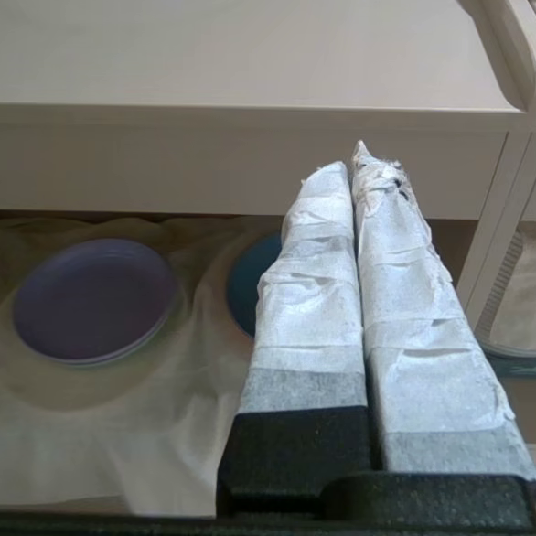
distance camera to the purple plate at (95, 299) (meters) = 0.74
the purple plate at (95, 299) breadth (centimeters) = 19
